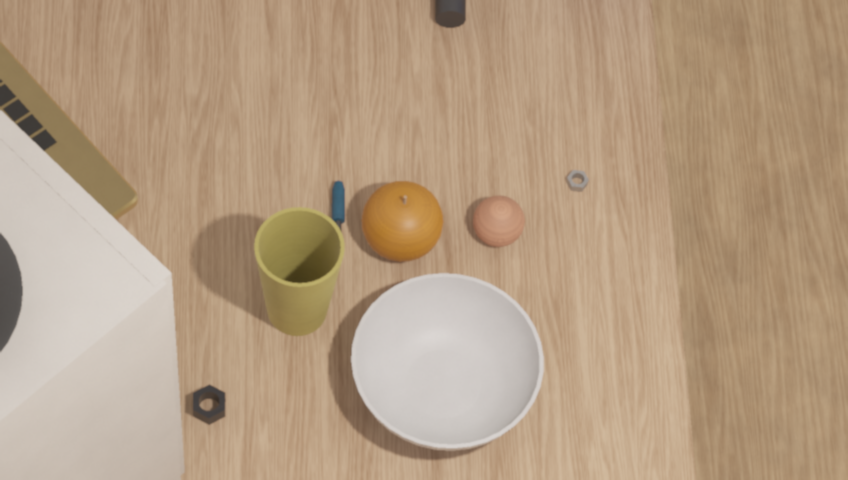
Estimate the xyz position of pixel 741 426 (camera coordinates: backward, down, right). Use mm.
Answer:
(-2609, 209, 356)

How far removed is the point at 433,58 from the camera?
2019 millimetres

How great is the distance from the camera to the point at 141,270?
152.4 cm

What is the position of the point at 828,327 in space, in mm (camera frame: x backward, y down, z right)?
(-2675, 100, 465)

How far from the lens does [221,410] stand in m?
1.836

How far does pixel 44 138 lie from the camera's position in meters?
1.942

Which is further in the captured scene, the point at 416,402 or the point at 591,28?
the point at 591,28

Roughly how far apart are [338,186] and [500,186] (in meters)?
0.138

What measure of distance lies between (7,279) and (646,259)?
633mm

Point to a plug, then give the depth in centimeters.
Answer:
(338,203), 193.3 centimeters

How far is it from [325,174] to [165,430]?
331 millimetres

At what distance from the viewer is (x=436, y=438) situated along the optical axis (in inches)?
72.29

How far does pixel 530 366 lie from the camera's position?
72.83 inches

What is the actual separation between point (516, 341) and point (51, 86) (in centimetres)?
45.9

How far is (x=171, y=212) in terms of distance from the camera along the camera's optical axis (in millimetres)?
1932

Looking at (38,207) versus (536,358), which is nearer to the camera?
(38,207)

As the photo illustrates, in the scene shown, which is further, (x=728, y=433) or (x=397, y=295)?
(x=728, y=433)

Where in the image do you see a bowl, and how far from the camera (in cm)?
(447, 361), 187.9 cm

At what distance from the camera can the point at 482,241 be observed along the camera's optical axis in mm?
1938
